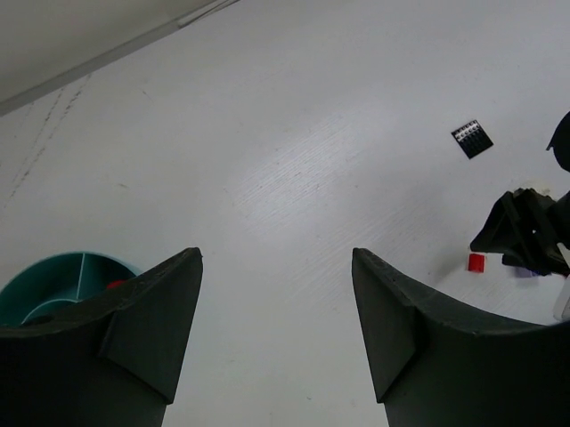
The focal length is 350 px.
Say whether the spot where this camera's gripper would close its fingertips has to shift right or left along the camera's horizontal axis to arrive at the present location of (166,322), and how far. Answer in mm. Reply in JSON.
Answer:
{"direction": "left", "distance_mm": 32}

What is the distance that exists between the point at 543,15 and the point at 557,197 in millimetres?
330

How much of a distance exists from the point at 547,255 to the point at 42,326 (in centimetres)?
37.0

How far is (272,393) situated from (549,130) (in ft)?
1.839

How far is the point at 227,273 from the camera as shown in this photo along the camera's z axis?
0.424 metres

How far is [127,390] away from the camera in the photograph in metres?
0.083

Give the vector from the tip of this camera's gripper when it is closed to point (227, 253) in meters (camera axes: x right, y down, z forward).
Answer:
(-0.068, 0.028, 0.280)

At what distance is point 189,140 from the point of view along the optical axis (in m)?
0.458

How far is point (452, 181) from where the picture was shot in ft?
1.617

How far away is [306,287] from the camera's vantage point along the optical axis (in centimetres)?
43.2

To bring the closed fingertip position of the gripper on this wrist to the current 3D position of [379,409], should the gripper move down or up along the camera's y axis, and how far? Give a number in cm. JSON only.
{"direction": "down", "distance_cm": 4.2}

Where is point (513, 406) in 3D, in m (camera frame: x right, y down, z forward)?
(0.031, 0.026, 0.048)

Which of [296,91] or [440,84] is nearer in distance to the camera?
[296,91]

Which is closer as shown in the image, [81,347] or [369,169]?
[81,347]

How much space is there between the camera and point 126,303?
87 mm

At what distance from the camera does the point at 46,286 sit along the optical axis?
0.362 meters

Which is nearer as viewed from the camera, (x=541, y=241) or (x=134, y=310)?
(x=134, y=310)

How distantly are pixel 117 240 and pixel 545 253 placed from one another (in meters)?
0.451

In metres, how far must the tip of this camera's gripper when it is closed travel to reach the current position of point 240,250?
0.289

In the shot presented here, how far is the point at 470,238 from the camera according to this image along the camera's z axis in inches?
18.72

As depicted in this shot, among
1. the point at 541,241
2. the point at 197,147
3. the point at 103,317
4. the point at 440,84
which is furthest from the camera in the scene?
the point at 440,84

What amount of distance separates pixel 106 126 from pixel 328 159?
0.294 m

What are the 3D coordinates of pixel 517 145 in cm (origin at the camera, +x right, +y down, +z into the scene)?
(34.8, -11.1, 52.2)

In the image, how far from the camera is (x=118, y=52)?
47.7cm

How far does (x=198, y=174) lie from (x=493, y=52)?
50.8cm

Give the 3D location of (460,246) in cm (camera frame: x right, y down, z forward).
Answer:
(23.6, 3.9, 47.1)

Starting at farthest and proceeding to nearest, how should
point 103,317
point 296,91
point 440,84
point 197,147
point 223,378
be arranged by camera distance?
1. point 440,84
2. point 296,91
3. point 197,147
4. point 223,378
5. point 103,317
